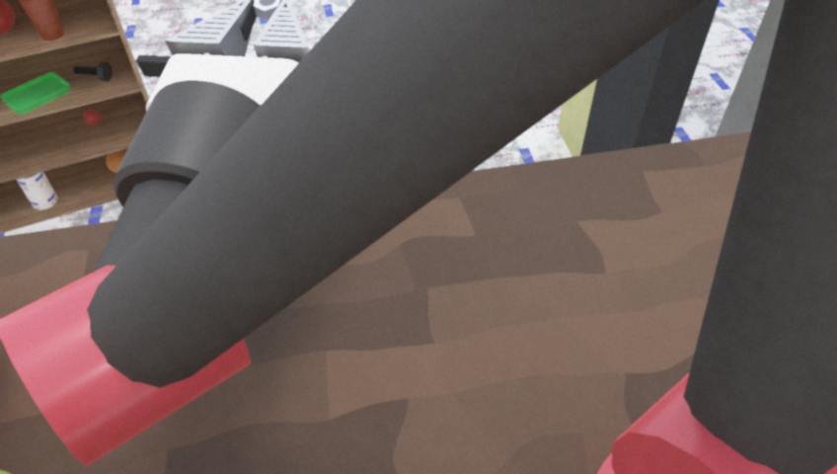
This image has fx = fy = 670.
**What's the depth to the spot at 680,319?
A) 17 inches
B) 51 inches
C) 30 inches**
A

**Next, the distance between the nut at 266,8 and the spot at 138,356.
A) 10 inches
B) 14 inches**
A

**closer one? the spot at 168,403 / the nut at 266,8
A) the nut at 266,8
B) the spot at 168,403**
B

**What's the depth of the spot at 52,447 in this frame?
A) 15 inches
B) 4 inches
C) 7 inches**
A

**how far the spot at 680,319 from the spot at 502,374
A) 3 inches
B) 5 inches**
B

